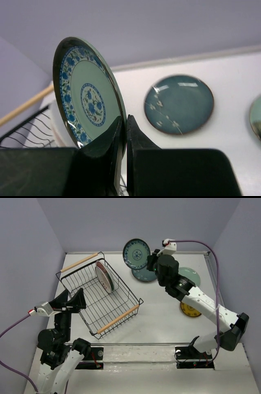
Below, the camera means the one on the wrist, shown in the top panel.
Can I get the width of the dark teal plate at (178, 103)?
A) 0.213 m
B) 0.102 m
A)

